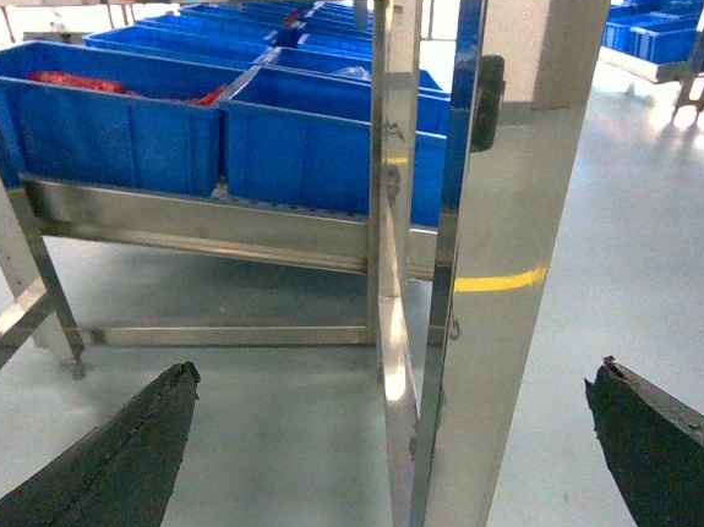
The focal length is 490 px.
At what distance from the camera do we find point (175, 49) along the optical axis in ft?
4.704

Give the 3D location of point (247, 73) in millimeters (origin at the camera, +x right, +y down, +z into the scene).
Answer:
(-213, -387, 995)

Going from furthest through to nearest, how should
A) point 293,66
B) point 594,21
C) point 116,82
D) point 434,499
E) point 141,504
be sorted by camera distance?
point 293,66 > point 116,82 > point 434,499 > point 594,21 > point 141,504

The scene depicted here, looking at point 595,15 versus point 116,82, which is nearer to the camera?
point 595,15

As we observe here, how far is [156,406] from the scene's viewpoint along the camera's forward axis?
85mm

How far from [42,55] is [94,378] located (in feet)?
2.300

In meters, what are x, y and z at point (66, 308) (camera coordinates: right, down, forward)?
(-0.495, 0.079, 0.837)

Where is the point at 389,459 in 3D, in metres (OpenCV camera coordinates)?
(0.042, 0.223, 0.553)

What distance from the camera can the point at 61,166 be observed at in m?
0.846

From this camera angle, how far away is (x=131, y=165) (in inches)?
33.23

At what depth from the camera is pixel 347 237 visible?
865 mm

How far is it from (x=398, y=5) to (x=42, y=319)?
28.01 inches

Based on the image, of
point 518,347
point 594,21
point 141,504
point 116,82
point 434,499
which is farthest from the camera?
point 116,82

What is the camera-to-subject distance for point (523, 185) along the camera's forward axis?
6.88 inches

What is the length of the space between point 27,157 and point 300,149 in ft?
1.553

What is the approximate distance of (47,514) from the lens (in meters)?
0.063

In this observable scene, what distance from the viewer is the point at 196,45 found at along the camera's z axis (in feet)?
4.713

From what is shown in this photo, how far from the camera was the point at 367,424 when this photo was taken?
81.5 centimetres

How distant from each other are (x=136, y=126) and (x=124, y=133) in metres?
0.026

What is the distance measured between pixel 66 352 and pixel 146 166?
356 millimetres

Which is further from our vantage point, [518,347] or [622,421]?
[518,347]

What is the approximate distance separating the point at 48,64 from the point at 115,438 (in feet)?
4.072

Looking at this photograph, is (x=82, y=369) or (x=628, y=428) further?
(x=82, y=369)
